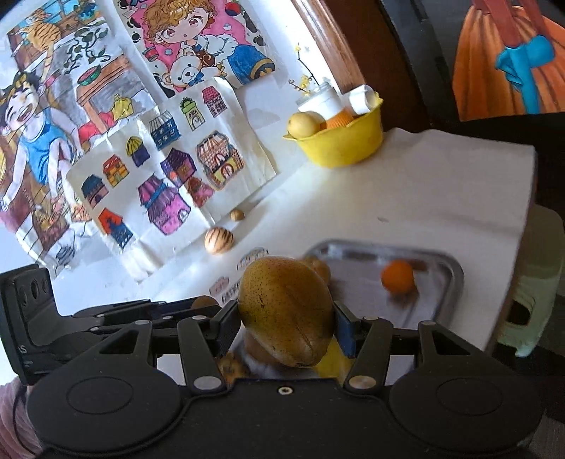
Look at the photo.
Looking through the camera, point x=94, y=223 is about 377 mm away.
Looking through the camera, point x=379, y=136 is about 448 mm away.
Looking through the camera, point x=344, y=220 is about 376 mm away.
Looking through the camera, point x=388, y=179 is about 394 mm away.
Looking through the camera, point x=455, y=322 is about 186 mm away.
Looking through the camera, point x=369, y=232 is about 332 mm away.
